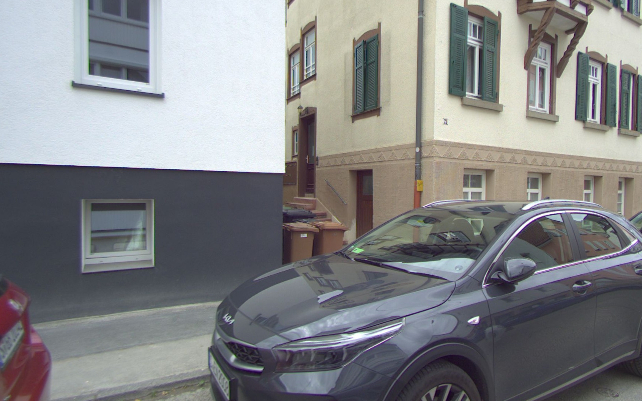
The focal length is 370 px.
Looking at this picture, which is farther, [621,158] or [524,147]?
[621,158]

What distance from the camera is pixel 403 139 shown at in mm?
7552

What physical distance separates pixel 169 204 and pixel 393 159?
4.75m

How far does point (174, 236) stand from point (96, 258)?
3.09 feet

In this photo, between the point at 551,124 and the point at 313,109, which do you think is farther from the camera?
the point at 313,109

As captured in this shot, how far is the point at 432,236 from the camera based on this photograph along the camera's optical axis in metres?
3.95

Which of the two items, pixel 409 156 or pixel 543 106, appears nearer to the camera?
pixel 409 156

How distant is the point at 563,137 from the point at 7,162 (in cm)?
1057

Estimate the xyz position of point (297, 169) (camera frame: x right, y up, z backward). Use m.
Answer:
(-0.75, 0.98, -12.16)

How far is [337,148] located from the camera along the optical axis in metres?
9.86

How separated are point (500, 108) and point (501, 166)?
1184 millimetres

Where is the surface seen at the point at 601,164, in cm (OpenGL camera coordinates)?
(779, 97, -998)

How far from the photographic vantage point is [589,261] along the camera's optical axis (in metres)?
2.70

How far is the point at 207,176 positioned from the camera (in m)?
4.80

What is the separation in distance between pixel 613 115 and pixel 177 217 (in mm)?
11783

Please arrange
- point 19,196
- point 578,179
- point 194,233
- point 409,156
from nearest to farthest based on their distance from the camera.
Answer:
1. point 19,196
2. point 194,233
3. point 409,156
4. point 578,179

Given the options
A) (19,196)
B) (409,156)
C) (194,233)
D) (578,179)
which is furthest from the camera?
(578,179)

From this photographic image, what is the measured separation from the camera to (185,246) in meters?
4.73

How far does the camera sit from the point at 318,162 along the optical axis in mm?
10811

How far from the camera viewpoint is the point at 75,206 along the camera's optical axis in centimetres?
440

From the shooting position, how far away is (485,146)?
7562 mm

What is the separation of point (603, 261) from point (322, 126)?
8480 millimetres

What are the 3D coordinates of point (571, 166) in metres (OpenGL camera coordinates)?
(6.42, 0.84, -9.26)
